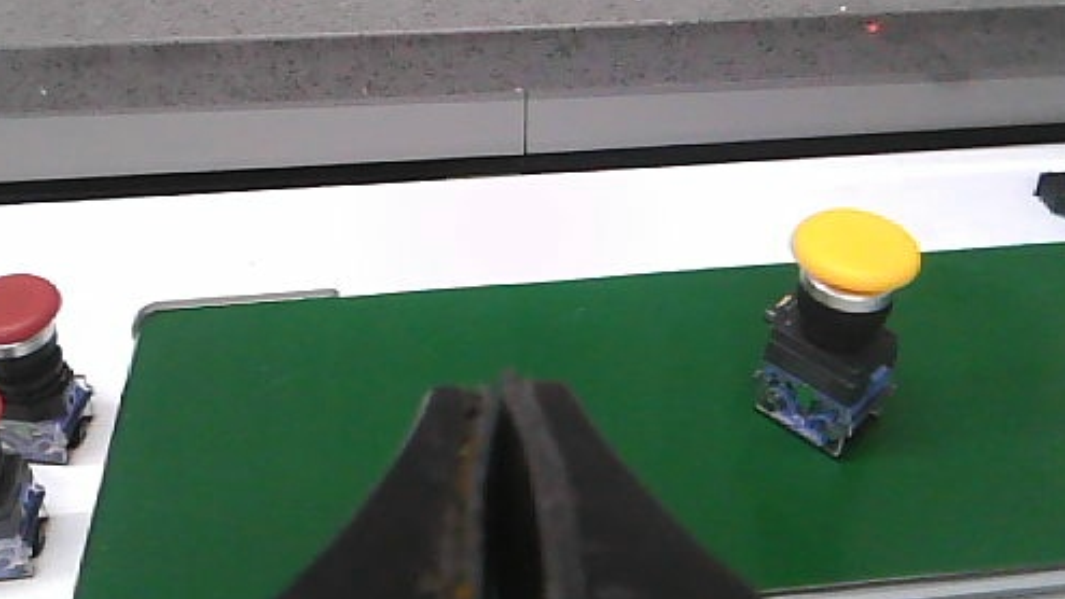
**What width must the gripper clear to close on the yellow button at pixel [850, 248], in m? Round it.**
0.04 m

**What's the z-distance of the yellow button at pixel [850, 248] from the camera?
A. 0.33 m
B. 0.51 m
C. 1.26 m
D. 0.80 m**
A

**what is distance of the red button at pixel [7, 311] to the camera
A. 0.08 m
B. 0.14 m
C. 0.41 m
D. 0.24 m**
C

